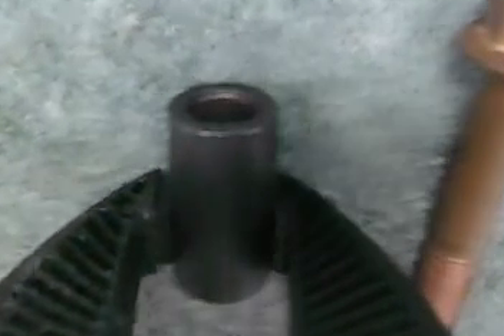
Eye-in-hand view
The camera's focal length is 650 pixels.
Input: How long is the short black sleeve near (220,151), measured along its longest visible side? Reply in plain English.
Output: The longest measurement of the short black sleeve near (220,151) is around 3.7 cm.
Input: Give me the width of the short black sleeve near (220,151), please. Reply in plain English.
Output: The width of the short black sleeve near (220,151) is 1.9 cm.
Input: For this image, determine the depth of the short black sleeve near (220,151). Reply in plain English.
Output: In this image, the depth of the short black sleeve near (220,151) is roughly 9.9 cm.
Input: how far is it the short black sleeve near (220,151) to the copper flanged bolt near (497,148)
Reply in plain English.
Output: Measured point to point, the short black sleeve near (220,151) and the copper flanged bolt near (497,148) are 4.7 cm apart.
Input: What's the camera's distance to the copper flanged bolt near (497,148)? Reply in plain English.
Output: The range from the camera to the copper flanged bolt near (497,148) is 10.9 cm.
